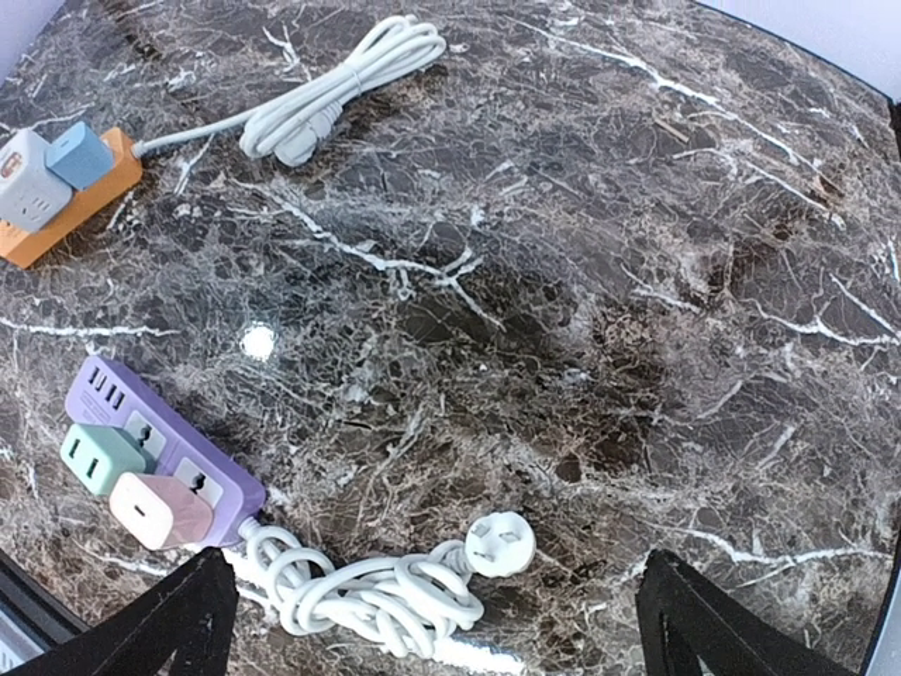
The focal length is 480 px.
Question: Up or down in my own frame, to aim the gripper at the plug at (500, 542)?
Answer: Move the gripper down.

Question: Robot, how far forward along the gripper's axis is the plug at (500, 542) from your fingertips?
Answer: 9.4 cm from the fingertips.

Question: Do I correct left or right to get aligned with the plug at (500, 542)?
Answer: Right.

